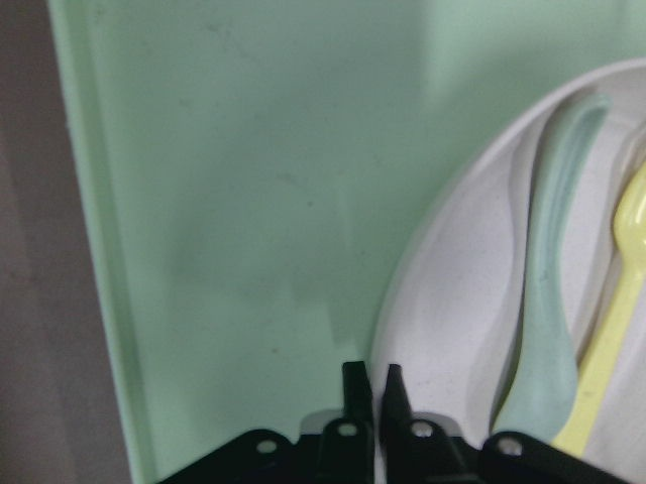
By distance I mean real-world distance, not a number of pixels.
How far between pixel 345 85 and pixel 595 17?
0.376 ft

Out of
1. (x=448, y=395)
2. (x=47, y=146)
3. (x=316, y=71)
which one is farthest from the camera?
(x=448, y=395)

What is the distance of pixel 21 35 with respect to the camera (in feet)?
0.397

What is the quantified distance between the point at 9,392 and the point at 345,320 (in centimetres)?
10.7

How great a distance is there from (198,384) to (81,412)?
0.036 metres

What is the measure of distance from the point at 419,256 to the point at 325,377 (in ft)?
0.194

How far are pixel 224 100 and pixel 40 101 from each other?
0.161 feet

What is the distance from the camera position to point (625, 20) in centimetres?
19.5

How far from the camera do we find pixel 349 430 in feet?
0.377

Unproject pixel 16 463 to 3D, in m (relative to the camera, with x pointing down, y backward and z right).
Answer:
(0.068, -0.144, -0.095)

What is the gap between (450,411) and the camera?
0.570 ft

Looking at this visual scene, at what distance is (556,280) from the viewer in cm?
17.2

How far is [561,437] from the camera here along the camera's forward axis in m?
0.189

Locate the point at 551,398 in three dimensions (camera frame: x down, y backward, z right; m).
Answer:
(0.060, -0.179, 0.087)

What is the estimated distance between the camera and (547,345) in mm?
175

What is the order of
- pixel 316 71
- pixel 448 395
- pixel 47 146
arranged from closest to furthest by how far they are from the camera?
pixel 47 146 → pixel 316 71 → pixel 448 395

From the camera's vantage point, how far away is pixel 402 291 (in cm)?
16.2

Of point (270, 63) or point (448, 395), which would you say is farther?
point (448, 395)

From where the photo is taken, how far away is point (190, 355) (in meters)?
0.156

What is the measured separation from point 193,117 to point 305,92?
0.121ft

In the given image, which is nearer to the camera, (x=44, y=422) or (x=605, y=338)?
(x=44, y=422)

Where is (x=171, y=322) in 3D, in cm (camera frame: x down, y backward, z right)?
(2.5, -15.1, -5.0)
